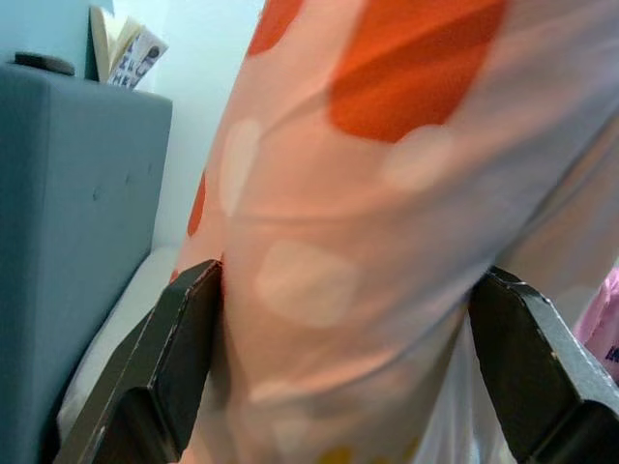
distance camera to point 187,308: 3.1 inches.
point 468,97 depth value: 2.8 inches.
camera-to-point 439,303 distance: 3.3 inches.
